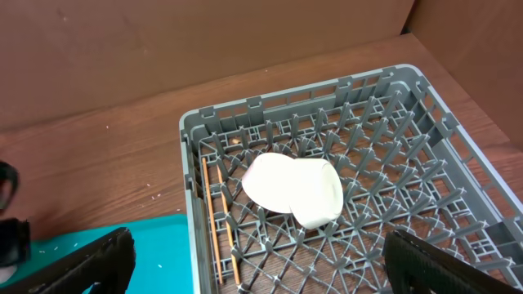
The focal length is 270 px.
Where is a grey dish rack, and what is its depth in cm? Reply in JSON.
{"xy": [369, 119], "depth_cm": 58.6}
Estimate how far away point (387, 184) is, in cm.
50.1
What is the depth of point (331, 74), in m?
0.673
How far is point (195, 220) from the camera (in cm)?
42.2
